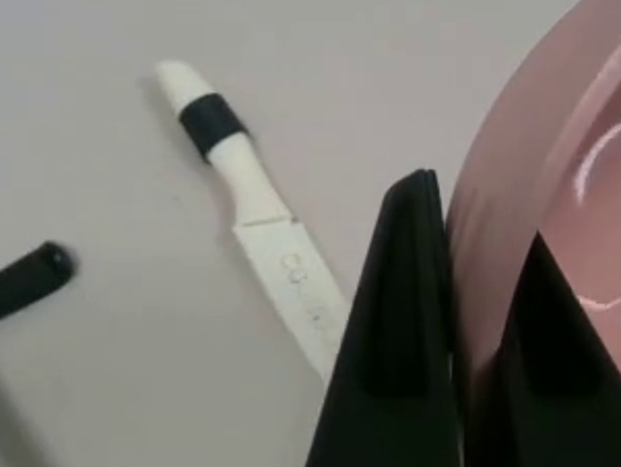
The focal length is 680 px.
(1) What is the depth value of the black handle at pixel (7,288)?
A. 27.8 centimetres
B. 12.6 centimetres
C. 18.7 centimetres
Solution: A
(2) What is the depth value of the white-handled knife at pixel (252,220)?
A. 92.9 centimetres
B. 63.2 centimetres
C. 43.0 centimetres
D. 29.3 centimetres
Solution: D
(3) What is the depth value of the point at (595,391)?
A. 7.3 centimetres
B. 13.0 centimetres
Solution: A
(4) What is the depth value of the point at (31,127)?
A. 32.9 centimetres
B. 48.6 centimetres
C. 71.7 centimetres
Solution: A
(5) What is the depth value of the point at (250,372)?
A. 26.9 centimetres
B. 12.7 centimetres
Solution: A
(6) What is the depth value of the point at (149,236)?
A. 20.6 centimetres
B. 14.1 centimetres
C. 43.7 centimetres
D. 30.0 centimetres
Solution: D
